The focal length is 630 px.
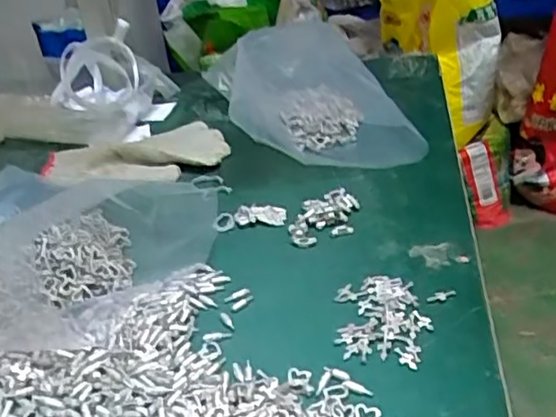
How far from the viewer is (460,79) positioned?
1622mm

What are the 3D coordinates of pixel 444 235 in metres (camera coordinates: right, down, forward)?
(0.138, 0.023, 0.514)

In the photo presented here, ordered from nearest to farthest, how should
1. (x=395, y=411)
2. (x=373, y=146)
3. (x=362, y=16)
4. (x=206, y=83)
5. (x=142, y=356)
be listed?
(x=395, y=411), (x=142, y=356), (x=373, y=146), (x=206, y=83), (x=362, y=16)

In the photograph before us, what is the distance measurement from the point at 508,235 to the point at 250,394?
151.5 cm

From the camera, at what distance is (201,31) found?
7.107 feet

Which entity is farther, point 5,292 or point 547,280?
point 547,280

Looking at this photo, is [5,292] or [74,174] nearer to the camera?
[5,292]

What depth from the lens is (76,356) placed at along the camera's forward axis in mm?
434

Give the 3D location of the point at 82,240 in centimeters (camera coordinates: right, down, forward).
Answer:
(-16.3, 2.7, 53.4)

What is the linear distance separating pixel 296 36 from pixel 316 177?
0.739 ft

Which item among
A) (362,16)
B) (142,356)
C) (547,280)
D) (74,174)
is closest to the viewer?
(142,356)

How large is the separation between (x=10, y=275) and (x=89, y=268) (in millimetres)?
61

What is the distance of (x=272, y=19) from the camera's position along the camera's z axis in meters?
2.245

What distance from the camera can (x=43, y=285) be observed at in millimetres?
502

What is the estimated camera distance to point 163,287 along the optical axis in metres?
0.499

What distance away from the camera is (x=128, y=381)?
0.412 metres

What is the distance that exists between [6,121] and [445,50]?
3.655ft

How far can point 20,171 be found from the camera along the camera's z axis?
26.98 inches

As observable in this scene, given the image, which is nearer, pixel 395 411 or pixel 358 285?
pixel 395 411

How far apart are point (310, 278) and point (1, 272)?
0.251 metres

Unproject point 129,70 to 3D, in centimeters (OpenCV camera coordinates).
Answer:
(-20.0, -18.5, 85.3)

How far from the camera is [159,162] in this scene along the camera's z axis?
68.6cm

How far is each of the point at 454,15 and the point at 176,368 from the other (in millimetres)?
1335
